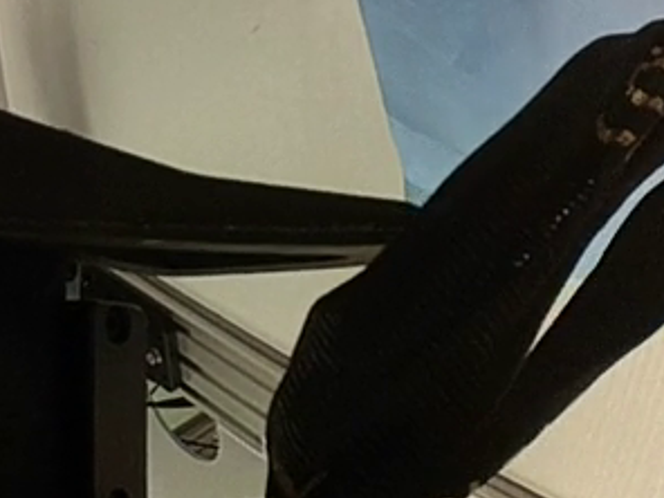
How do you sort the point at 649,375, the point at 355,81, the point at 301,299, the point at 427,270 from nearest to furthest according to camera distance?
the point at 427,270, the point at 649,375, the point at 355,81, the point at 301,299

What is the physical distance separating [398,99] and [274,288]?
0.807 ft

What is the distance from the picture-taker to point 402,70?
0.797ft

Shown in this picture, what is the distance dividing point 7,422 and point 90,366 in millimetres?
22

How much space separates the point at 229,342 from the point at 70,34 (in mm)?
257

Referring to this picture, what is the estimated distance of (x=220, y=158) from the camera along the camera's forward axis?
0.469m

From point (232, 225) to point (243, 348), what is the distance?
42.4 centimetres

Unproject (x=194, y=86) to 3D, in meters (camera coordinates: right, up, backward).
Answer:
(-0.084, 0.099, -0.458)

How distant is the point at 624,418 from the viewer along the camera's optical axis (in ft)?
1.100

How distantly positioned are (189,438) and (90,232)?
548 millimetres

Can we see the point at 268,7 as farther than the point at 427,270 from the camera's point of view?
Yes

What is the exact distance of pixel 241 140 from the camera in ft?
1.462

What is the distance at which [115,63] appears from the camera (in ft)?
1.672

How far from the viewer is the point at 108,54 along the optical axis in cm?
51.5

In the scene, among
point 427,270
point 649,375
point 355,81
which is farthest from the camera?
point 355,81

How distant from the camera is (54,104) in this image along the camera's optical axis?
0.606 metres

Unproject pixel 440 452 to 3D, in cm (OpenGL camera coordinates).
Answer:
(1.4, -2.6, -9.6)

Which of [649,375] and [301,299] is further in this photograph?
[301,299]

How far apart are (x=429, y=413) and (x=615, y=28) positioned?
0.463ft

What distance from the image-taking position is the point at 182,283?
56.2 cm

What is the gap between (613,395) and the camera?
33.5cm

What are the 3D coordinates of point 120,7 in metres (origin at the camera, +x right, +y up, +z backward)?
(-0.140, 0.158, -0.480)

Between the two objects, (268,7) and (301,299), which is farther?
(301,299)
